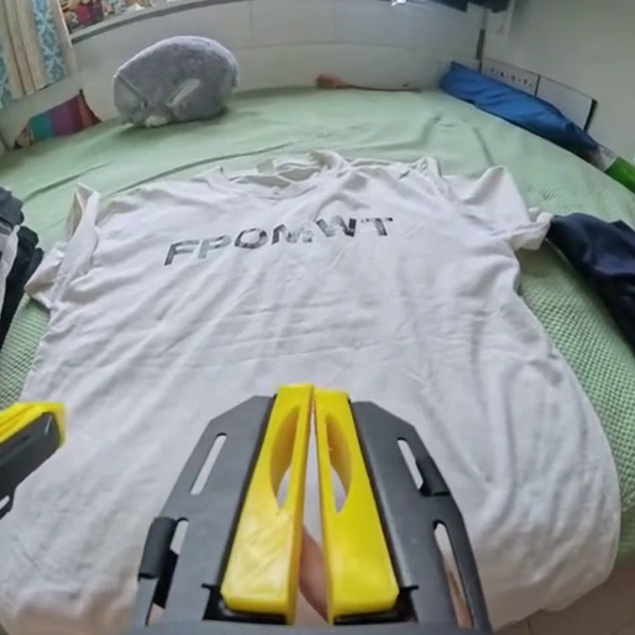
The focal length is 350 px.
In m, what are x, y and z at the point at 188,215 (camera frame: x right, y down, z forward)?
(-0.167, -0.139, 0.439)

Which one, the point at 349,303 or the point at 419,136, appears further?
the point at 419,136

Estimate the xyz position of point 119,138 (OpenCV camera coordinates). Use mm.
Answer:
(-584, -569, 905)

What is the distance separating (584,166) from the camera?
0.688m

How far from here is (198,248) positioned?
390mm

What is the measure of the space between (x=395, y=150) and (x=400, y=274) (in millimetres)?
394

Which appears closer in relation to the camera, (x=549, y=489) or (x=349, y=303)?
(x=549, y=489)

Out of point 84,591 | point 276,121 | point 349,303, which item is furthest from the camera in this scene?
point 276,121

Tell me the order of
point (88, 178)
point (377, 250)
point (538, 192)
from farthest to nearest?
point (88, 178) > point (538, 192) > point (377, 250)

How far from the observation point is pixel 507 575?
0.161 meters

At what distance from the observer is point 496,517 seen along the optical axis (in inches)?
6.92

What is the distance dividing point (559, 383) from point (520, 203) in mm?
275

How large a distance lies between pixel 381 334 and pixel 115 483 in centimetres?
23.6

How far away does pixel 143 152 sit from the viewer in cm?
74.2

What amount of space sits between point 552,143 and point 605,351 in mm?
837

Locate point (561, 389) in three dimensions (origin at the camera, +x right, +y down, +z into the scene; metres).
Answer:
(0.198, 0.048, 0.234)

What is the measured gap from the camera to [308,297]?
0.318 meters

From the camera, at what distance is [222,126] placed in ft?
2.803

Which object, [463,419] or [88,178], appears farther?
[88,178]

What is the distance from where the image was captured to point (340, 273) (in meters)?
0.337

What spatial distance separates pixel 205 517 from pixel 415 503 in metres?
0.049

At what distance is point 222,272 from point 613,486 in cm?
40.3

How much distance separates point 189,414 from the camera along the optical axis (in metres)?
0.242
